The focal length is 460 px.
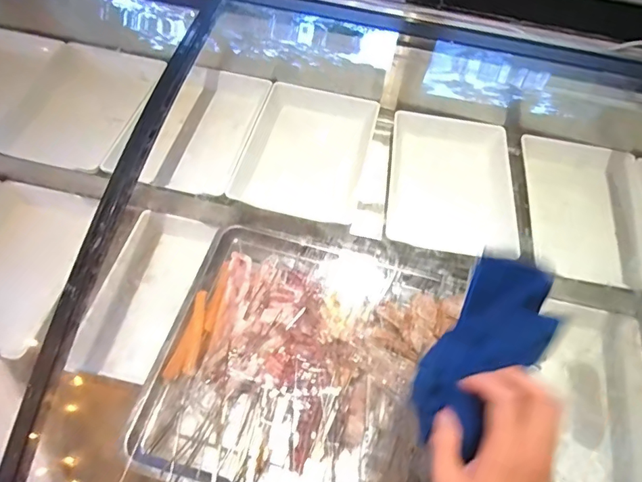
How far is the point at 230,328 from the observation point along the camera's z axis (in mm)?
640

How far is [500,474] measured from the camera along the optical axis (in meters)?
0.34

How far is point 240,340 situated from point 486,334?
0.35 metres

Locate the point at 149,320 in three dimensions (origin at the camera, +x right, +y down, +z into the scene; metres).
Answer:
(-0.273, 0.127, 0.736)

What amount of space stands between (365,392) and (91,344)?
0.41 m

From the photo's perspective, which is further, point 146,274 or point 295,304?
point 146,274

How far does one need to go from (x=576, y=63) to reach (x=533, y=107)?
0.09m

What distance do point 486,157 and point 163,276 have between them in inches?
23.27

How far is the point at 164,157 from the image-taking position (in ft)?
2.62

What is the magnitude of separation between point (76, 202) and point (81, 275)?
14.24 inches

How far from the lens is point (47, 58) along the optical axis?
0.82 meters

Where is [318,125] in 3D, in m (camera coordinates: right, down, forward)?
(-0.005, -0.211, 0.844)

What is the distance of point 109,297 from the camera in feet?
2.38

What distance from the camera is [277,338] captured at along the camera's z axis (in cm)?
63.0

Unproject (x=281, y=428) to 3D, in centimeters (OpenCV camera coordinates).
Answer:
(-5.2, 24.4, 60.1)

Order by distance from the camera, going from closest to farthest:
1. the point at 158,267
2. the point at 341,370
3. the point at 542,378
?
the point at 341,370
the point at 542,378
the point at 158,267

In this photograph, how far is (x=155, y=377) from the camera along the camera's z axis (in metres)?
0.63

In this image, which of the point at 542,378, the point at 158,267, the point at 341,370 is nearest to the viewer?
the point at 341,370

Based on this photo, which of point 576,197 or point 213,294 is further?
point 576,197

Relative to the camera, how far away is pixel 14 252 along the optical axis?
780 millimetres

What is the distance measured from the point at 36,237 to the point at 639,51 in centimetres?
109.9

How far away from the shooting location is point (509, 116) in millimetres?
836

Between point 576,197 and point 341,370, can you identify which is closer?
point 341,370
